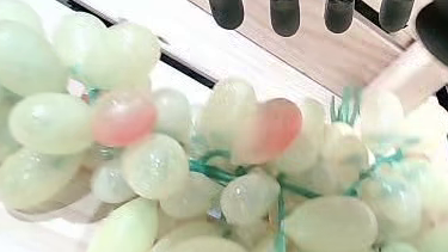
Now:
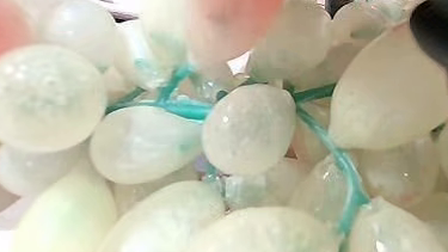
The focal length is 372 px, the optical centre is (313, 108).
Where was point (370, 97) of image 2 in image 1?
[307, 220]
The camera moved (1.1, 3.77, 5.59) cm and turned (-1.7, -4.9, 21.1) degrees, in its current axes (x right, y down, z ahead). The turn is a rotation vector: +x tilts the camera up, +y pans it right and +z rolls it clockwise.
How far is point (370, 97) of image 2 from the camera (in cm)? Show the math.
Same point in image 1: (307, 220)
Lens distortion: small
With the camera's turn undone = (307, 220) rotated by (1.7, 4.9, -21.1) degrees = (377, 198)
Disparity in y = 198 - 97 = 101 px
Pixels from centre = 198 - 108 = 90 px
Depth = (focal length * move down - pixels from centre * move ahead) / disparity = (372 * 3.77 - 90 * 5.59) / 101 = (1402.44 - 503.1) / 101 = 899.34 / 101 = 8.9 cm
